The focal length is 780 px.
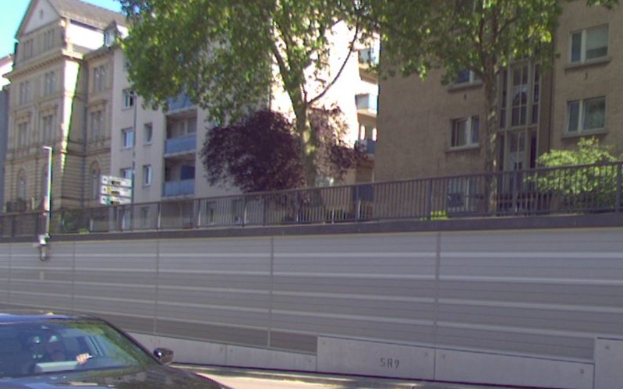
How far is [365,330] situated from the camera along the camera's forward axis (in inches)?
739

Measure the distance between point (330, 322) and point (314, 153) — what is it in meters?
14.8

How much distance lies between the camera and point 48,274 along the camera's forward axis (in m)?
32.4

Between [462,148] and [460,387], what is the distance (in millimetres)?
20794

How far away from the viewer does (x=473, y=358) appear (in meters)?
16.1

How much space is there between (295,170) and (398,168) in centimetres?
509

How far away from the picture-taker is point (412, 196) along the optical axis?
3701 cm

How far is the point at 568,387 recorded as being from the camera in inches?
565

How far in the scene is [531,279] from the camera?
605 inches

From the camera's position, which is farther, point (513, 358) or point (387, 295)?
point (387, 295)

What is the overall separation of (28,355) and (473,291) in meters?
10.6

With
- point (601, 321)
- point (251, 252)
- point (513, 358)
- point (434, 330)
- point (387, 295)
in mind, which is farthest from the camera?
point (251, 252)

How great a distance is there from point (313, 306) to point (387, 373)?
312cm

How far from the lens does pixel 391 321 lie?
59.5 feet

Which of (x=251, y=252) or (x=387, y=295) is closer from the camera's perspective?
(x=387, y=295)

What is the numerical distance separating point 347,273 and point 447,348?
371 cm

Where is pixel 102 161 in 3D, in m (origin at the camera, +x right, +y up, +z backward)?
(-15.44, 2.21, -62.09)

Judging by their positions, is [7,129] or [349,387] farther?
[7,129]

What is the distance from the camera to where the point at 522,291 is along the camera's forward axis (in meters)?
15.5

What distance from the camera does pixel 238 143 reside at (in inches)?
1612

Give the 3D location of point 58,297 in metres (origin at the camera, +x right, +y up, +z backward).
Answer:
(-9.70, -3.95, -31.54)

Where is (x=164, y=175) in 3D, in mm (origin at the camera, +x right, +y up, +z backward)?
(-9788, 1172, -55439)

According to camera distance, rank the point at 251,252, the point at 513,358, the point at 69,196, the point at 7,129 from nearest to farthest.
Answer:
the point at 513,358, the point at 251,252, the point at 69,196, the point at 7,129
